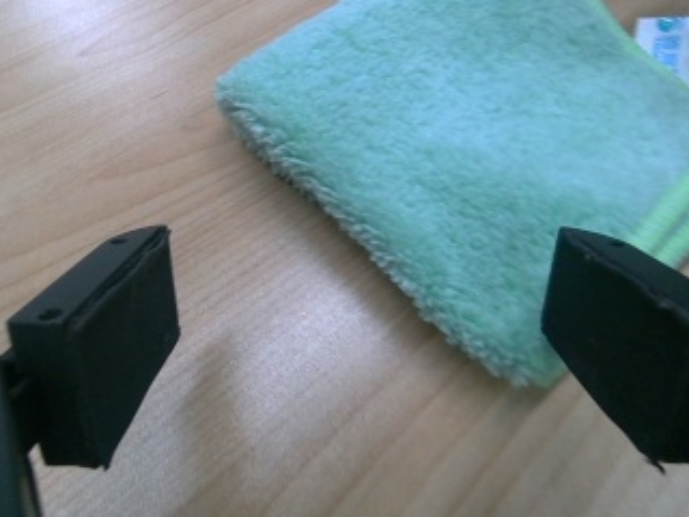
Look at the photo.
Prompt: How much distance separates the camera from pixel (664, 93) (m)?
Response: About 0.147 metres.

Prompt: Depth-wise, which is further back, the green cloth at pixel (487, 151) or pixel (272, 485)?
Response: The green cloth at pixel (487, 151).

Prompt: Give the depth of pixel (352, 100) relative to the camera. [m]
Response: About 0.135 metres.

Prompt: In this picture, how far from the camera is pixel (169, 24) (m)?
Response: About 0.178 metres.

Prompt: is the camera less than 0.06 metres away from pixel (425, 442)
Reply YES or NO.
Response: NO.

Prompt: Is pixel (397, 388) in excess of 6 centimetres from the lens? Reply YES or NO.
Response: YES.

